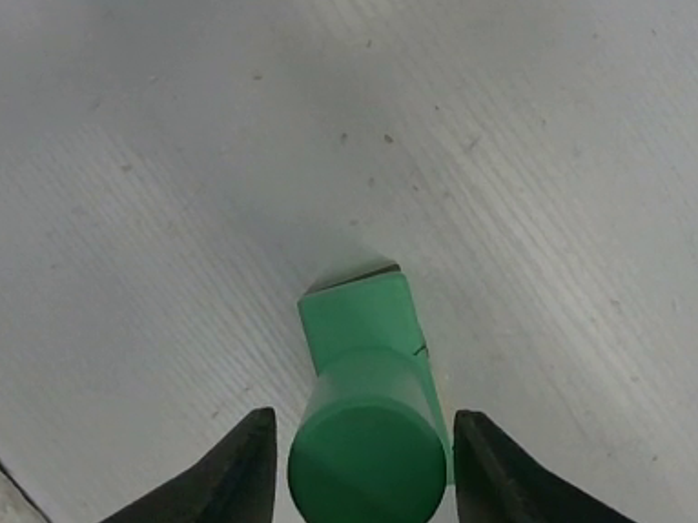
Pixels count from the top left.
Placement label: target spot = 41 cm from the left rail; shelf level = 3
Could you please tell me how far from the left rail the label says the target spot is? The label says the target spot is 41 cm from the left rail.
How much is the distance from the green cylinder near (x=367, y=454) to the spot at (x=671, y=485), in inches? approximately 7.3 in
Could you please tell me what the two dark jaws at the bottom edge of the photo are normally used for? Gripping and holding objects.
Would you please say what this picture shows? It shows a green object with a round end between two dark gripper fingers, above a pale, grooved surface.
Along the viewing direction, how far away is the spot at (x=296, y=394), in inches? approximately 10.2 in
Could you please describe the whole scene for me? A green cylinder sits between two dark gripper fingers at the bottom of the view, with a flat green block-like piece just beyond it. The surface below is pale grey with fine parallel lines and scattered small dark specks. Part of a dark edge or gap is visible in the lower left corner.
